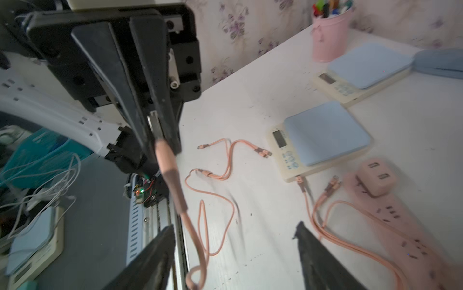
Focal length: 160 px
The gripper tips — how far from the pink power strip? Give it in millimetres.
Answer:
about 268 mm
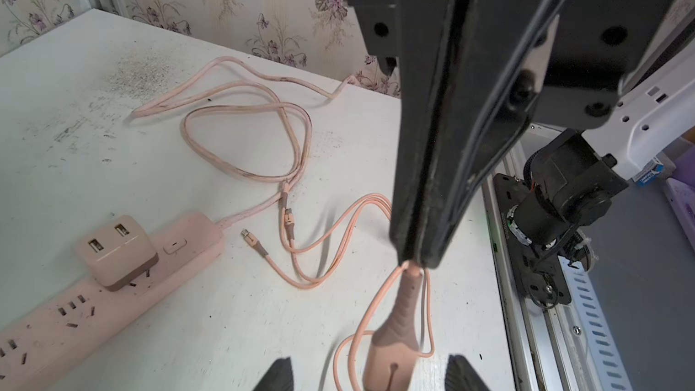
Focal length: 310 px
The gripper tips — how far from the pink power strip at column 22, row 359? Give it in millimetres.
Answer:
about 280 mm
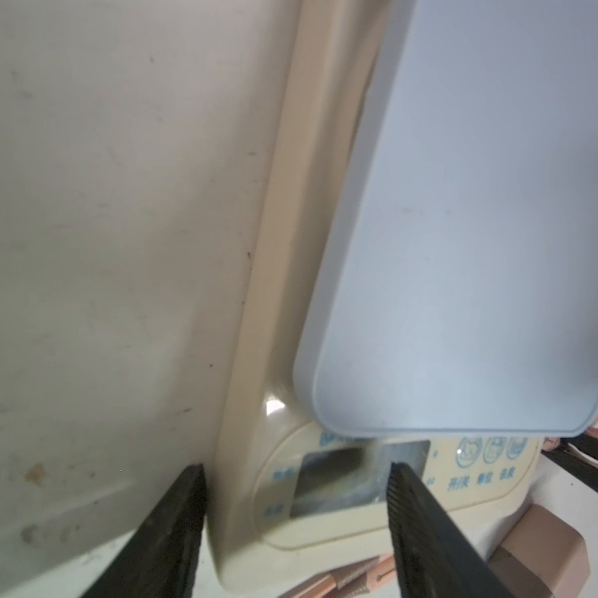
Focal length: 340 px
The gripper tips — how far from the scale at column 298, row 516? Give it in millimetres.
Answer:
about 8 mm
